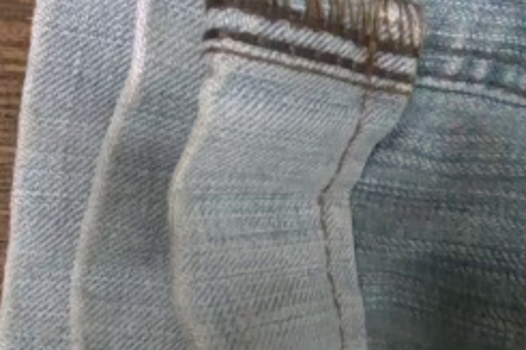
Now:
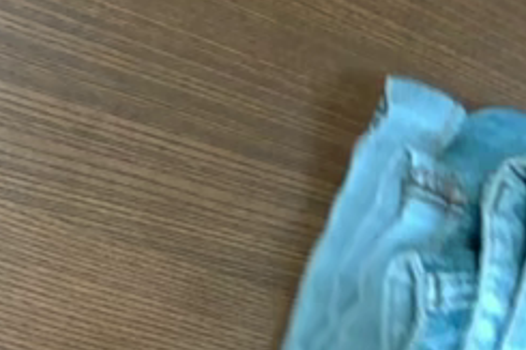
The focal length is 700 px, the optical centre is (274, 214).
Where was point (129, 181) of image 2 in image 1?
out of view
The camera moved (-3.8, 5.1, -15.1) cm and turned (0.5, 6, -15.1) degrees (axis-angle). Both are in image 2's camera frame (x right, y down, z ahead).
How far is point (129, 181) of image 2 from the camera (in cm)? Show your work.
Match in image 1: out of view, so can't triangulate
Estimated depth ≈ 23.0 cm
